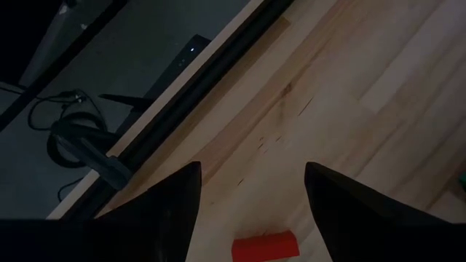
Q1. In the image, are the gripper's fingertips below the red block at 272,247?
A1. No.

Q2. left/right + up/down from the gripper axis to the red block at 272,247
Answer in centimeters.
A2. Shift 2.4 cm right and 11.6 cm down.

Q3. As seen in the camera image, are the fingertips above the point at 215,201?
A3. Yes.

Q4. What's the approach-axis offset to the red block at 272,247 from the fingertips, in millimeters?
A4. 70 mm or so.

